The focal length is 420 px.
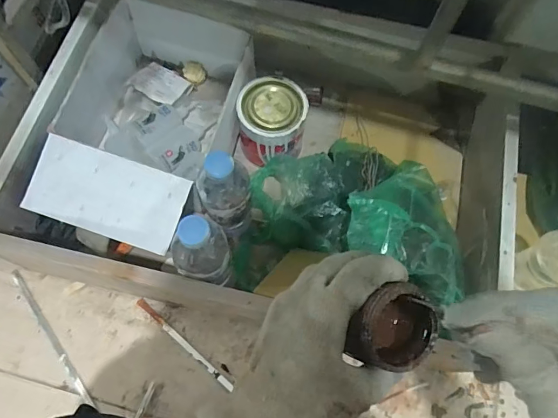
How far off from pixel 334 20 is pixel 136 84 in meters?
0.31

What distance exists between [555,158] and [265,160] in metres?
0.40

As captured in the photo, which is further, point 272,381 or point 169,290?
point 169,290

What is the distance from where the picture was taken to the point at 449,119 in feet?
2.29

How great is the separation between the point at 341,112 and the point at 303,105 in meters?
0.13

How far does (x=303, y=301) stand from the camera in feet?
0.81

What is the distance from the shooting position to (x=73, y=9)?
0.60 m

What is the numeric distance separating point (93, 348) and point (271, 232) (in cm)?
29.1

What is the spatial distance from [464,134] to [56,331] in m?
0.67

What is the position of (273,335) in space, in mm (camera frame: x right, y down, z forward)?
(-3, 75, 248)

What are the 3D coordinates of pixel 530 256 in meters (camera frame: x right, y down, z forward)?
(0.301, 0.057, 0.501)

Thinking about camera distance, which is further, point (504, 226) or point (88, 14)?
point (88, 14)

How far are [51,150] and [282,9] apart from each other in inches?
14.14

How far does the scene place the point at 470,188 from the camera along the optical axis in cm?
62.4

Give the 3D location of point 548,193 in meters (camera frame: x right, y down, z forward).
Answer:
(0.376, -0.022, 0.585)

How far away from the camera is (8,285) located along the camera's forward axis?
1.964 ft

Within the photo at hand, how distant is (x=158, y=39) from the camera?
0.69m

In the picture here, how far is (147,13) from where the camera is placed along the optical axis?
657 millimetres

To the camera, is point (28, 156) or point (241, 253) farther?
point (241, 253)

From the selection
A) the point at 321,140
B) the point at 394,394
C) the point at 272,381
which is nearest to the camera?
the point at 272,381

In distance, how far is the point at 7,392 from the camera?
1.800 feet

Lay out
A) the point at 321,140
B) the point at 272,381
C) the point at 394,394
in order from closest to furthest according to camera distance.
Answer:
the point at 272,381, the point at 394,394, the point at 321,140

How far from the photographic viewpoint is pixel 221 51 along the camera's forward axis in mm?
727
